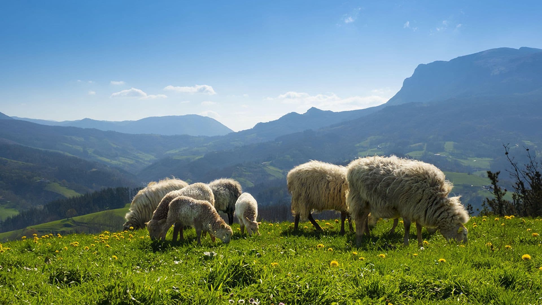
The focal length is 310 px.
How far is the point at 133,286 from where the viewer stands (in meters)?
3.90

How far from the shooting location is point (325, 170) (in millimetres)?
13094

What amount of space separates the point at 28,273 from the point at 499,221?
1336 centimetres

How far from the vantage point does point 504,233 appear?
9.03m

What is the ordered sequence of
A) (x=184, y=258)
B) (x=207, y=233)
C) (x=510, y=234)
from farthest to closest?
(x=207, y=233) → (x=510, y=234) → (x=184, y=258)

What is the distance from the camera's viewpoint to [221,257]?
218 inches

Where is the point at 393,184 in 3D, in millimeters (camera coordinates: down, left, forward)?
(961, -3632, 9234)

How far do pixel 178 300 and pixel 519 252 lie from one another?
22.4 ft

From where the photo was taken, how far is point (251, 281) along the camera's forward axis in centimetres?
466

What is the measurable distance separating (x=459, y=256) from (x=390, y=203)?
3.34 meters

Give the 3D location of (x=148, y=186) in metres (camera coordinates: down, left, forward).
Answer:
(2.04, 7.38, 18.77)

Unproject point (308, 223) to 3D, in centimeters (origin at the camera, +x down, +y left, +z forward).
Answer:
(312, -164, 1359)

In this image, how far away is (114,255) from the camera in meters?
7.62

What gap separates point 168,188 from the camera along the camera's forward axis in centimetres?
1817

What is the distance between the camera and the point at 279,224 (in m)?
14.3

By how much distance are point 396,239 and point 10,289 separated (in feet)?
30.7

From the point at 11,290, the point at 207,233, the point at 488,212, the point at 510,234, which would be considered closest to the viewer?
the point at 11,290

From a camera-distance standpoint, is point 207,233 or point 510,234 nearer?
point 510,234

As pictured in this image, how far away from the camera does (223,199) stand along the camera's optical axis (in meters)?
18.5

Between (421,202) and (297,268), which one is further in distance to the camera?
(421,202)

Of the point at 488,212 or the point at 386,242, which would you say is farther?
the point at 488,212

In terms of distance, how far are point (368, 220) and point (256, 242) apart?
15.8ft

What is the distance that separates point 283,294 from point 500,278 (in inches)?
138
